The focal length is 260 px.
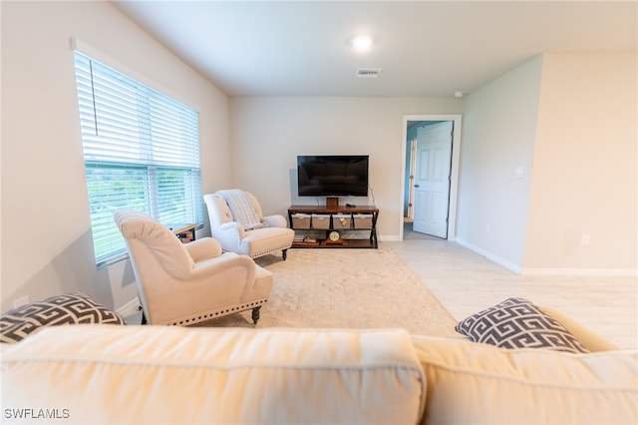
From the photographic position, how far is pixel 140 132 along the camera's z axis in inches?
89.6

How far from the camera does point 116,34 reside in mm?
1980

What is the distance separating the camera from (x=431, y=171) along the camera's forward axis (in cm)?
474

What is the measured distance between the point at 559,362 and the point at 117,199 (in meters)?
2.60

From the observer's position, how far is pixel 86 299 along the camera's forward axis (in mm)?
1006

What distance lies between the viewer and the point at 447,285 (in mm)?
2670

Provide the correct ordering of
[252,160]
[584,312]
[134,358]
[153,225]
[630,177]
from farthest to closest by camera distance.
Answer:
[252,160] → [630,177] → [584,312] → [153,225] → [134,358]

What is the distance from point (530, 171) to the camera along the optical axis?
112 inches

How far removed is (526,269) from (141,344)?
370cm

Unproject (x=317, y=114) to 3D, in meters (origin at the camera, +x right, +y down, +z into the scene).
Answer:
(-0.02, -1.60, 4.21)

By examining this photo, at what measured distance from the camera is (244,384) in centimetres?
38

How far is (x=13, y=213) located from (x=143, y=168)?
1.06m

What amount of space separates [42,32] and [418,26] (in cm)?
256

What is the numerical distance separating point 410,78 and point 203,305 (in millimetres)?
3444

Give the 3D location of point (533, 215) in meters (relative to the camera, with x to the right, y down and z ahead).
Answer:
(2.40, 0.04, 2.90)

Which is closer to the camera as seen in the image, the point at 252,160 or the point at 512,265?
the point at 512,265

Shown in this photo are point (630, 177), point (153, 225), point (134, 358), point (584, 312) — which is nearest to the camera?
point (134, 358)

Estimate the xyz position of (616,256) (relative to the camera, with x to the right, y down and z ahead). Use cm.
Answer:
(330, 49, 287)

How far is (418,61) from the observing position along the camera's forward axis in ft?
9.29

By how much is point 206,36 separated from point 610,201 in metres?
4.43

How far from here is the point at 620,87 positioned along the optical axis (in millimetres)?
2674

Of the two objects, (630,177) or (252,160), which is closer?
(630,177)

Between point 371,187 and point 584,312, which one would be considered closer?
point 584,312
